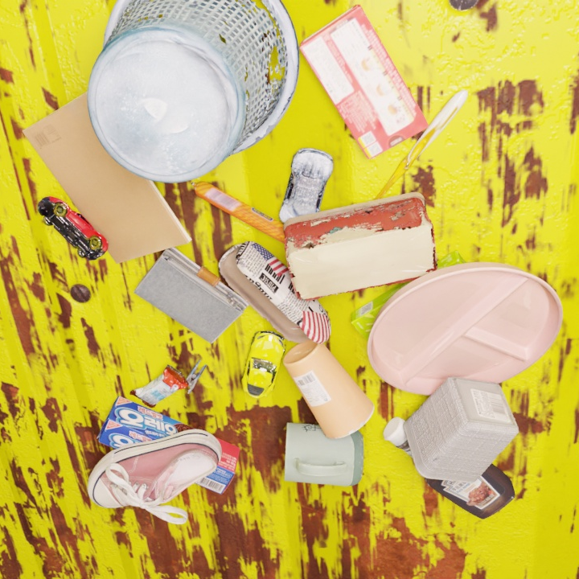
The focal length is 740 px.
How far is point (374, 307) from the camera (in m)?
0.918
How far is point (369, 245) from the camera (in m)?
0.824
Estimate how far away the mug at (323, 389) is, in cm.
99.0
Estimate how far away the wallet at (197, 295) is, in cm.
97.5
